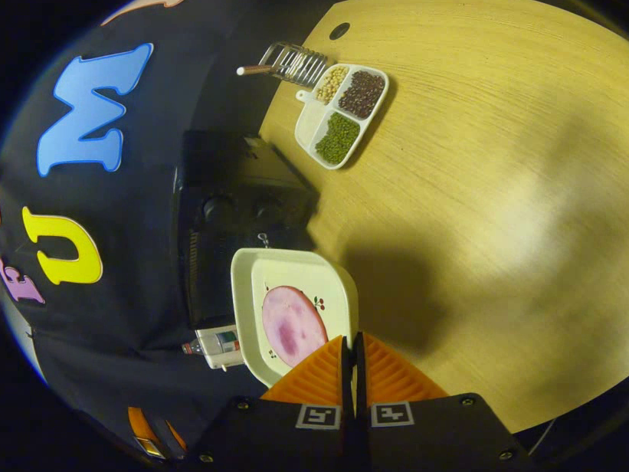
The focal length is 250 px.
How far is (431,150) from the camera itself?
193mm

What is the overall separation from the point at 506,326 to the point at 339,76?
38.3cm

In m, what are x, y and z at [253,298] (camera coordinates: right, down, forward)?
(-0.069, 0.077, 0.255)

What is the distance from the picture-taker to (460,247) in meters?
0.179

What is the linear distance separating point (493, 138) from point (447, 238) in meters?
0.107

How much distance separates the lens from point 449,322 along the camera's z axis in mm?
187

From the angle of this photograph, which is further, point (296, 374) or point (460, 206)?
point (460, 206)

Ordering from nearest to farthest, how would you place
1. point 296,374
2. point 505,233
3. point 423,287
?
point 296,374 < point 505,233 < point 423,287

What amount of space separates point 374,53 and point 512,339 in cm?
40.3

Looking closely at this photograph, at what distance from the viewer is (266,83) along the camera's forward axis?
44.0 centimetres

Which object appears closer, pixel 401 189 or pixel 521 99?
pixel 521 99

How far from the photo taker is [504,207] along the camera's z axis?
14.3 centimetres

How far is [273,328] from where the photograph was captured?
0.717ft

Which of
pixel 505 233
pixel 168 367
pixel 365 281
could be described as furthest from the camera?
pixel 168 367

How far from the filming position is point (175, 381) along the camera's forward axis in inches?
28.94

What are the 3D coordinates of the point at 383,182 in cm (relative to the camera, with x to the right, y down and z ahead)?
(7.2, -6.4, 24.5)

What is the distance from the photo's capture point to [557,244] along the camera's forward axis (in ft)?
0.353

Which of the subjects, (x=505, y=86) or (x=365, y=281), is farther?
(x=365, y=281)

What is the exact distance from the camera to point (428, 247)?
0.205 m

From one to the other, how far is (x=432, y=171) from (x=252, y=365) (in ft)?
0.987

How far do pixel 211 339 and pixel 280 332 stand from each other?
41.7 centimetres

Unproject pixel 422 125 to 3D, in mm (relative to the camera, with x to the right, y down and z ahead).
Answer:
(101, -123, 197)

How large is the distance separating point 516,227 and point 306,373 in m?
0.178
